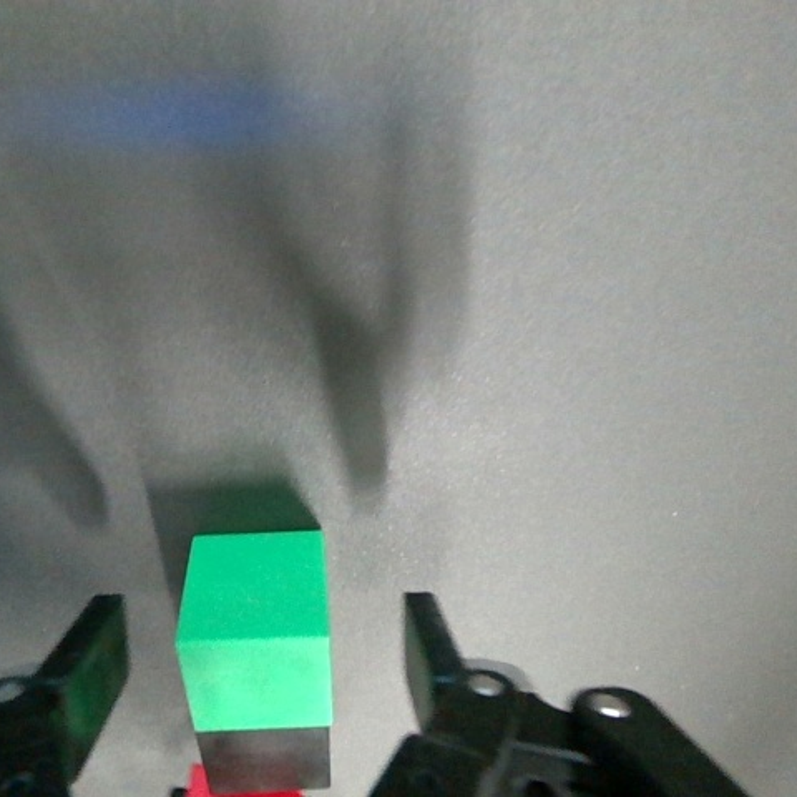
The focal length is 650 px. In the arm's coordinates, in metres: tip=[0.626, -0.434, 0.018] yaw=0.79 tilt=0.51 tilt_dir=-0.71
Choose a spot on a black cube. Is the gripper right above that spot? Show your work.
Black cube: at (261, 757)
Spot straight below the gripper: (265, 648)
Gap right in the picture ≈ -0.002 m
Gap up in the picture ≈ -0.028 m
Picture right, in the arm's axes = (cos(yaw), sin(yaw)) = (cos(0.79), sin(0.79)) = (0.704, 0.710)
Picture up, in the arm's axes = (-sin(yaw), cos(yaw)) = (-0.710, 0.704)
Move = gap right * picture right + gap up * picture up = -0.002 * (0.704, 0.710) + (-0.028) * (-0.710, 0.704) = (0.018, -0.021) m
New position = tip + move = (0.626, -0.434) + (0.018, -0.021) = (0.644, -0.455) m
Distance to move = sqrt(0.018^2 + (-0.021)^2) = 0.028 m
Lined up (within 0.02 m)? 0.028 >= 0.02, so no
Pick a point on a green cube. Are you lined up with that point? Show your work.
Green cube: at (251, 625)
Spot straight below the gripper: (265, 648)
Gap right in the picture ≈ -0.001 m
Gap up in the picture ≈ 0.025 m
Picture right, in the arm's axes = (cos(yaw), sin(yaw)) = (cos(0.79), sin(0.79)) = (0.704, 0.710)
Picture up, in the arm's axes = (-sin(yaw), cos(yaw)) = (-0.710, 0.704)
Move = gap right * picture right + gap up * picture up = -0.001 * (0.704, 0.710) + 0.025 * (-0.710, 0.704) = (-0.018, 0.017) m
New position = tip + move = (0.626, -0.434) + (-0.018, 0.017) = (0.608, -0.417) m
Distance to move = sqrt((-0.018)^2 + 0.017^2) = 0.025 m
Lined up (within 0.02 m)? 0.025 >= 0.02, so no
